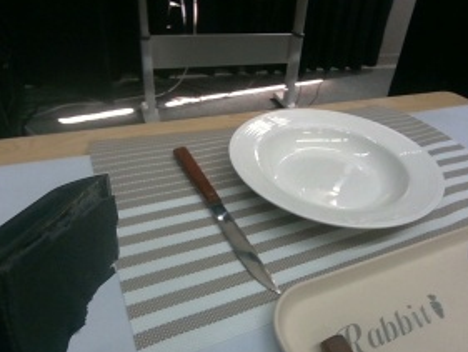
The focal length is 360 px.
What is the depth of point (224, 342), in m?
0.230
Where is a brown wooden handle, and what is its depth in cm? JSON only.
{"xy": [190, 165], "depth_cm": 37.1}
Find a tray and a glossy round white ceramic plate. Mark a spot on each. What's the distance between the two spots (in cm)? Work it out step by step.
Tray: at (427, 322), depth ≈ 25.3 cm
Glossy round white ceramic plate: at (322, 160), depth ≈ 40.8 cm
Gap across the image ≈ 13.0 cm
Depth gap = 40.8 - 25.3 = 15.5 cm
Straight-line distance = sqrt(gap across the image^2 + depth gap^2) = sqrt(13.0^2 + 15.5^2) = 20.2 cm
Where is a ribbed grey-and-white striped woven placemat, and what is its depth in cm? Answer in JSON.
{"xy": [197, 302], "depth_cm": 25.2}
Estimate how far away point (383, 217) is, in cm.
30.1
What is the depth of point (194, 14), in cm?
179.0
